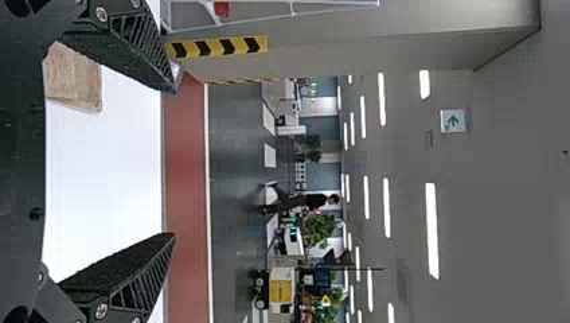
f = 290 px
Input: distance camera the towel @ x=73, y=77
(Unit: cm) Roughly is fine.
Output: Around 36 cm.
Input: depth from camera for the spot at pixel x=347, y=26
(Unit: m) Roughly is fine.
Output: It's 2.08 m away.
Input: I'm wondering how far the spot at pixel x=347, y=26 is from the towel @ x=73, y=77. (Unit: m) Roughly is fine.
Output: Estimated: 2.04 m.
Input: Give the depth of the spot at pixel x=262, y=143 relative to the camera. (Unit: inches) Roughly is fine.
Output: It's 262 in away.
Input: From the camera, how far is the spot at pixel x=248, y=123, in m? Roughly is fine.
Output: It's roughly 5.25 m from the lens.
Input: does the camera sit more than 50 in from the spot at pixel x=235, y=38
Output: yes
